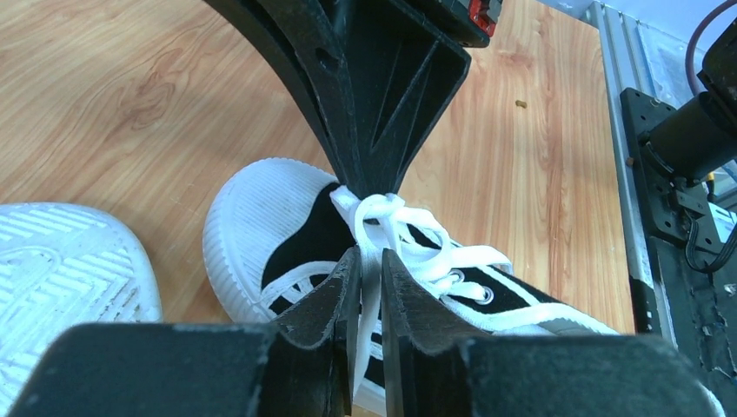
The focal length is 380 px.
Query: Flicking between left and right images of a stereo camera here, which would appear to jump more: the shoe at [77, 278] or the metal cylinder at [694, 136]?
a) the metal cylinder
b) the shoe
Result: b
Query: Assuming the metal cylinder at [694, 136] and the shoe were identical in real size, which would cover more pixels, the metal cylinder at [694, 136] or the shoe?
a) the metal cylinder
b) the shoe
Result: b
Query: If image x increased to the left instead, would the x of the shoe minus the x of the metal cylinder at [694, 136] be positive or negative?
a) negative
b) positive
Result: b
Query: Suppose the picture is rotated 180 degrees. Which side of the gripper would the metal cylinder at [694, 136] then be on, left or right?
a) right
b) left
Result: b
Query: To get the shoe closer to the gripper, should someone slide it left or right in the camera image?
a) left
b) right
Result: b
